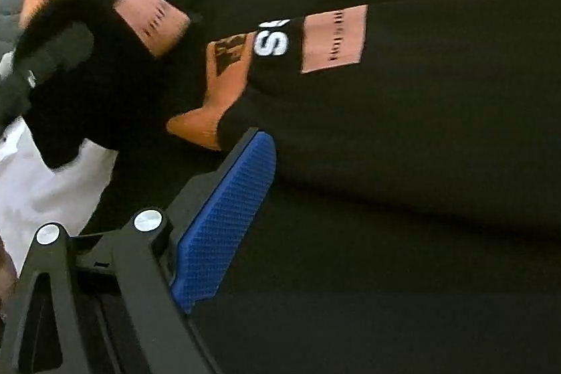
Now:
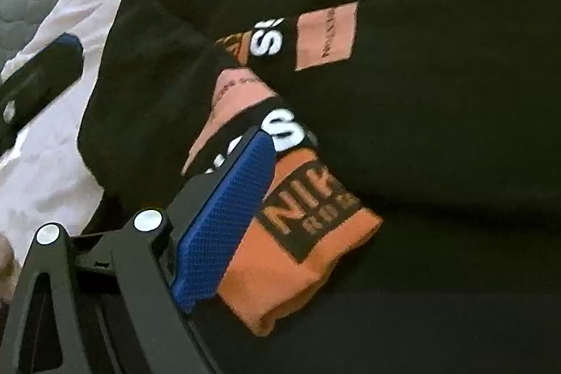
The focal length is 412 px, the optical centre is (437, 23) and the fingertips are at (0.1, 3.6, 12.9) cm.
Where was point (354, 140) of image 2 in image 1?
[360, 145]
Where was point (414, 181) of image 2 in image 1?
[422, 188]
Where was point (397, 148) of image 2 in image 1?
[406, 154]
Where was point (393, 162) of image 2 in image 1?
[401, 169]
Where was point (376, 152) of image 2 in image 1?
[382, 157]
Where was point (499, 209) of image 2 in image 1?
[508, 216]
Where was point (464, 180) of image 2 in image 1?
[474, 188]
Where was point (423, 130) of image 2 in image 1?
[434, 136]
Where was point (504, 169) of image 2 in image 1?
[515, 177]
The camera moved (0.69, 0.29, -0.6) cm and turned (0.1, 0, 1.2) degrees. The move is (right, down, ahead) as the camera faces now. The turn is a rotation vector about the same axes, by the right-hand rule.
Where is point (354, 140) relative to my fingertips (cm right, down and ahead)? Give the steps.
In image 1: (360, 145)
Lens distortion: small
With the camera's turn undone = (360, 145) rotated by (-0.1, 0, -1.2) degrees = (363, 147)
Disparity in x = 363 - 354 = 9 px, too small to triangulate
Estimated depth: about 18.8 cm
Right of the camera: about -4.0 cm
Down from the camera: about 5.6 cm
Offset = (right, down, depth) - fingertips = (-4.0, 5.6, 18.8) - (0.1, 3.6, 12.9) = (-4.1, 2.0, 5.9) cm
Between the fingers? no
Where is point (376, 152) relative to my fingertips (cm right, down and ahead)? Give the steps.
In image 1: (382, 157)
Lens distortion: small
With the camera's turn undone = (382, 157) rotated by (-0.1, 0, -1.2) degrees = (385, 159)
Disparity in x = 385 - 376 = 9 px, too small to triangulate
Estimated depth: about 17.9 cm
Right of the camera: about -2.7 cm
Down from the camera: about 5.9 cm
Offset = (right, down, depth) - fingertips = (-2.7, 5.9, 17.9) - (0.1, 3.6, 12.9) = (-2.8, 2.3, 5.0) cm
Between the fingers? no
